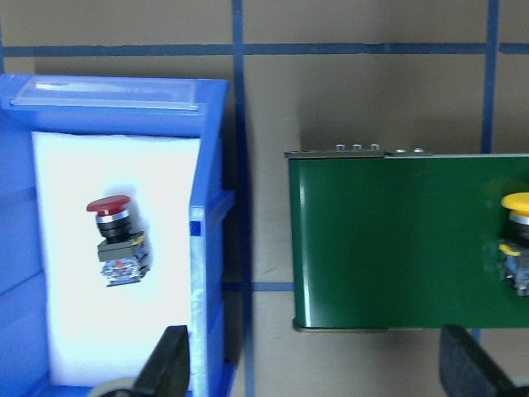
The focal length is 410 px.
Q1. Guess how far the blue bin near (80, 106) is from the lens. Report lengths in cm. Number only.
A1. 34.6

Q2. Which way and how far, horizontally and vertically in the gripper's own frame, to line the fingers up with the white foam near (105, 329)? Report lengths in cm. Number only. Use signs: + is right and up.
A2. (-19.6, -11.5)

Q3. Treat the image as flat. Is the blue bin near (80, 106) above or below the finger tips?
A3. above

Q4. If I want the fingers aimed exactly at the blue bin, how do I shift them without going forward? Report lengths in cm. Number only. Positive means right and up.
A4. (-18.7, 10.2)

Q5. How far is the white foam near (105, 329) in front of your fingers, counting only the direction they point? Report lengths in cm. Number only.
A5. 23.8

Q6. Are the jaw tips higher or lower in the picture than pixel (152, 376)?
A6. higher

